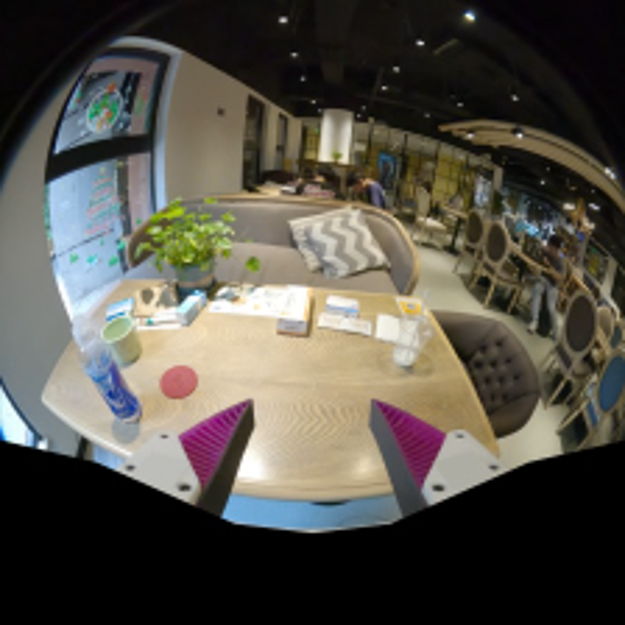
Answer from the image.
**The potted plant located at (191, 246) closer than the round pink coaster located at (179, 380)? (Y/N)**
N.

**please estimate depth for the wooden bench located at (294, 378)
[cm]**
50.8 cm.

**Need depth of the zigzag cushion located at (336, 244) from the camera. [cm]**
138.0 cm.

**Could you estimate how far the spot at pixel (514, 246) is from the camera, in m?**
2.369 m.

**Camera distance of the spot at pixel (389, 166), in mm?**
5264 mm.

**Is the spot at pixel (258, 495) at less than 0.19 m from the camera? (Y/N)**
N.

